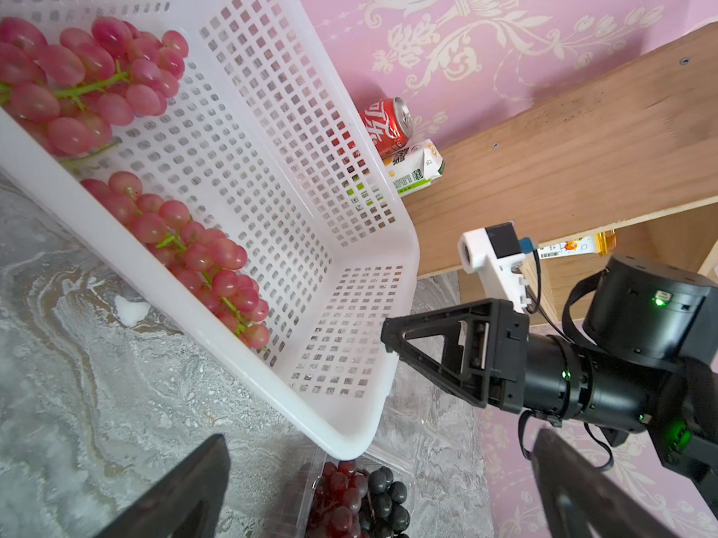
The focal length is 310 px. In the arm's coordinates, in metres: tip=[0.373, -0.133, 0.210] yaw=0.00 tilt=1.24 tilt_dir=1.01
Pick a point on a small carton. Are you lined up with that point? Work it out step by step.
Small carton: at (416, 165)
Going straight down, the gripper lands at: (112, 440)
Error right in the image ≈ 0.202 m
Error up in the image ≈ 0.310 m
Image right, in the arm's axes = (cos(yaw), sin(yaw)) = (cos(0.00), sin(0.00)) = (1.000, 0.000)
Image up, in the arm's axes = (-sin(yaw), cos(yaw)) = (0.000, 1.000)
Move = error right * image right + error up * image up = 0.202 * (1.000, 0.000) + 0.310 * (0.000, 1.000) = (0.202, 0.310) m
Target = tip + move = (0.373, -0.133) + (0.202, 0.310) = (0.575, 0.177) m
Length of the move = sqrt(0.202^2 + 0.310^2) = 0.370 m
Lined up (within 0.02 m)? 0.370 >= 0.02, so no
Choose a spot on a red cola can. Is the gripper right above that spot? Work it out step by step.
Red cola can: at (387, 126)
Going straight down, the gripper lands at: (112, 440)
Error right in the image ≈ 0.153 m
Error up in the image ≈ 0.342 m
Image right, in the arm's axes = (cos(yaw), sin(yaw)) = (cos(0.00), sin(0.00)) = (1.000, 0.000)
Image up, in the arm's axes = (-sin(yaw), cos(yaw)) = (0.000, 1.000)
Move = error right * image right + error up * image up = 0.153 * (1.000, 0.000) + 0.342 * (0.000, 1.000) = (0.153, 0.342) m
Target = tip + move = (0.373, -0.133) + (0.153, 0.342) = (0.526, 0.209) m
Length of the move = sqrt(0.153^2 + 0.342^2) = 0.375 m
Lined up (within 0.02 m)? 0.375 >= 0.02, so no
